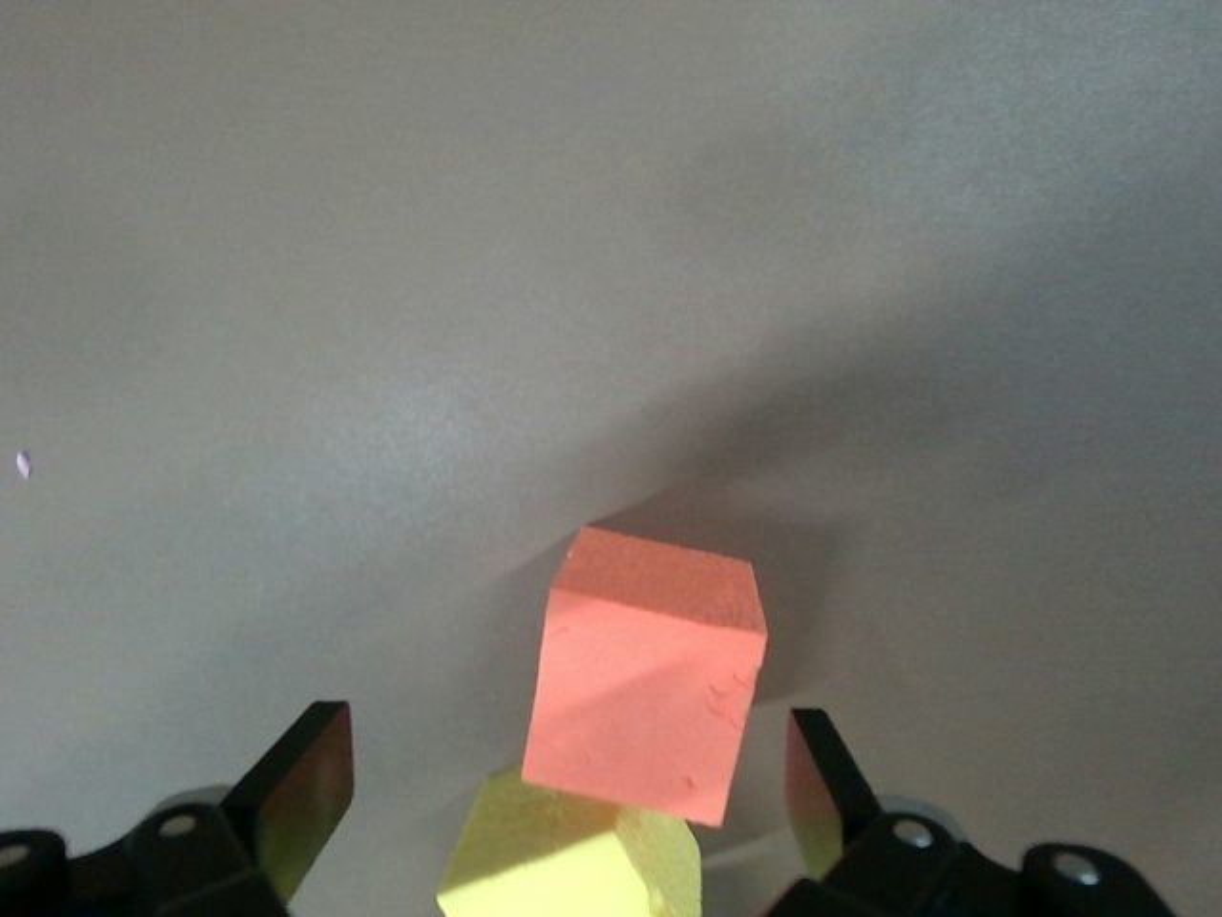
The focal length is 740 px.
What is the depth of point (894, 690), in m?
0.259
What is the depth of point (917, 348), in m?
0.233
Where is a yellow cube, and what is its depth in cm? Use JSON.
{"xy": [569, 866], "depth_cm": 21.9}
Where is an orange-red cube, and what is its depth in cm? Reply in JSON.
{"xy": [638, 700], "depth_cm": 20.5}
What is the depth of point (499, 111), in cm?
23.0
